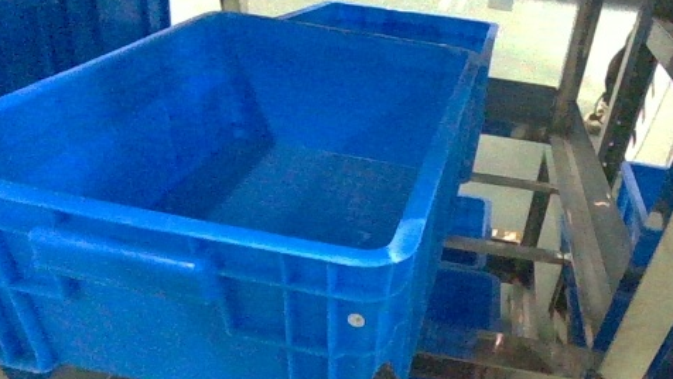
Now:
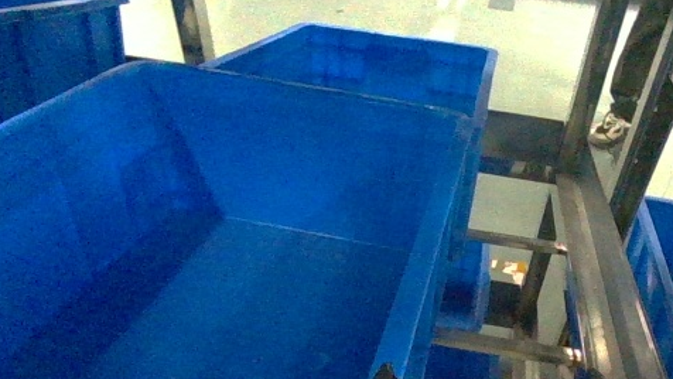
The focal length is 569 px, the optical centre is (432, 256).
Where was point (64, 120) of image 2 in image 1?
[167, 47]
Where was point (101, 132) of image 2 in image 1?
[188, 62]
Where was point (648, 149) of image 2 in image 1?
[628, 110]
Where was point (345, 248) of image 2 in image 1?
[375, 167]
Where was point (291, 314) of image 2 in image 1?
[336, 209]
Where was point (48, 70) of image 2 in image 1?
[114, 36]
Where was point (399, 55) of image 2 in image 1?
[412, 29]
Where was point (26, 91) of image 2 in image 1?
[97, 52]
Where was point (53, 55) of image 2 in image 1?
[117, 24]
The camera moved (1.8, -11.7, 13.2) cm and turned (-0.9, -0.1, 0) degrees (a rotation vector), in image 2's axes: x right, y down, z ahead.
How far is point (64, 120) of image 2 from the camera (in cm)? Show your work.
Same point in image 1: (167, 47)
Lens distortion: small
Corrected for the turn = (167, 47) rotated by (0.9, 0.1, 0) degrees = (167, 37)
Disparity in x = 167 − 64 = 103 px
Pixels from centre = 167 − 432 = -265 px
Depth = (focal length × move right − pixels from centre × move ahead) ÷ disparity = (569 × 1.8 − (-265) × 13.2) ÷ 103 = (1024.2 − (-3498)) ÷ 103 = 4522.2 ÷ 103 = 43.9 cm
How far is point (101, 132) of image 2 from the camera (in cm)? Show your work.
Same point in image 1: (188, 62)
Lens distortion: small
Corrected for the turn = (188, 62) rotated by (0.9, 0.1, 0) degrees = (188, 52)
Disparity in x = 188 − 101 = 87 px
Pixels from centre = 188 − 432 = -244 px
Depth = (focal length × move right − pixels from centre × move ahead) ÷ disparity = (569 × 1.8 − (-244) × 13.2) ÷ 87 = (1024.2 − (-3220.8)) ÷ 87 = 4245 ÷ 87 = 48.8 cm
